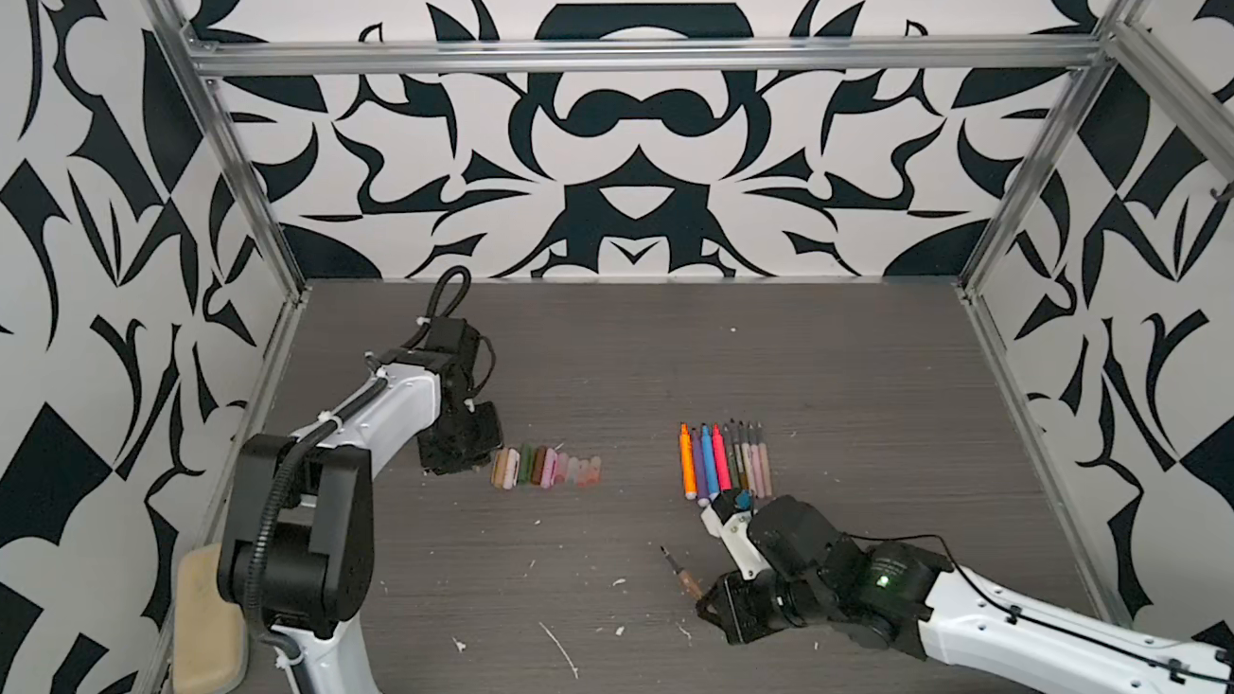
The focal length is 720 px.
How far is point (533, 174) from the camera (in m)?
1.122
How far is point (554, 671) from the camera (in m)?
0.835
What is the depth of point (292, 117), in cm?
103.9
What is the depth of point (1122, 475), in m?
0.928
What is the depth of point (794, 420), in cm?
105.0
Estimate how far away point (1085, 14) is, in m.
0.933
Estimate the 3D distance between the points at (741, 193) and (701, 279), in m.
0.180
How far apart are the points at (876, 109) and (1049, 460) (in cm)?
57.9
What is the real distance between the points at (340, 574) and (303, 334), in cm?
79.4
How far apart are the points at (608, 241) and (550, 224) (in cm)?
10.3
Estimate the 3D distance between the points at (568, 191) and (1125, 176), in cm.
76.2
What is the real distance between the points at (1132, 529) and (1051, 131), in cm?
55.6
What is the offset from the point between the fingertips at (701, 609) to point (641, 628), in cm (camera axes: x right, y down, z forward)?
-6.4, 4.7, 6.7
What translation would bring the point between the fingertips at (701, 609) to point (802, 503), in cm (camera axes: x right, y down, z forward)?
6.4, -15.3, -17.1
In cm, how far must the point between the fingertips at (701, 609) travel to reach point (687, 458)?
24.7
